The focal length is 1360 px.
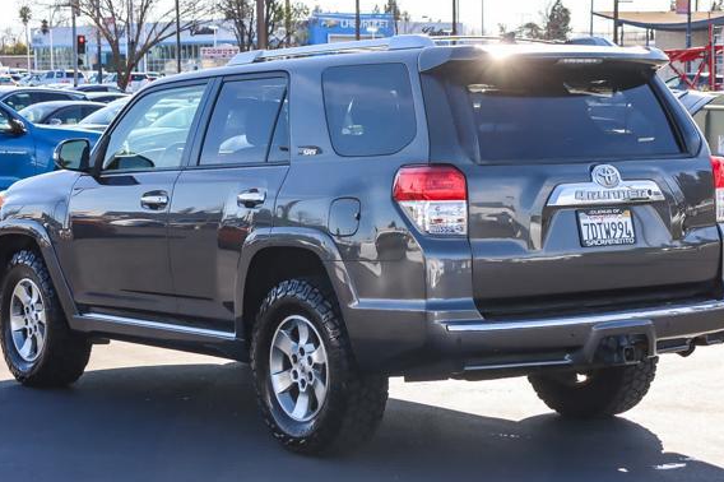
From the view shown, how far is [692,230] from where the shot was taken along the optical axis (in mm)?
6233

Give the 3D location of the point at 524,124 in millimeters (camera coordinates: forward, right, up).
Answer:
(5967, 711, 510)

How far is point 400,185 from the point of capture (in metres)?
5.73

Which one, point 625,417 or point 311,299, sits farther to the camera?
point 625,417

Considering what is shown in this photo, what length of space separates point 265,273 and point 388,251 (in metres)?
1.02

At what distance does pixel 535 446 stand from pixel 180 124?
2.56 meters

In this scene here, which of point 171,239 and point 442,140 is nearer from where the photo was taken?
point 442,140

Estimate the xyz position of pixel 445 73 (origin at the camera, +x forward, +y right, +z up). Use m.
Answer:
(5.93, 0.36, 0.73)

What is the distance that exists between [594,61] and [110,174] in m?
2.90

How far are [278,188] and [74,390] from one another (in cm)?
246

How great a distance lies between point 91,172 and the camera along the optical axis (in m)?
7.74

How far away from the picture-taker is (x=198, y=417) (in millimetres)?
7324

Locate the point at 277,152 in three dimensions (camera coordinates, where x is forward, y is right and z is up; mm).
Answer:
(6544, -407, 425)

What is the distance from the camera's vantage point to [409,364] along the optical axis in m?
5.73

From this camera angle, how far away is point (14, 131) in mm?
15798

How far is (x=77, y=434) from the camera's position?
22.9ft

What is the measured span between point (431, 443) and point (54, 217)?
2.67 m

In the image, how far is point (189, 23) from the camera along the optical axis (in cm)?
5182

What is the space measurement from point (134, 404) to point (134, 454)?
3.90 ft

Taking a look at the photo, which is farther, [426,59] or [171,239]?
[171,239]

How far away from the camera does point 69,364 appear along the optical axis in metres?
8.01
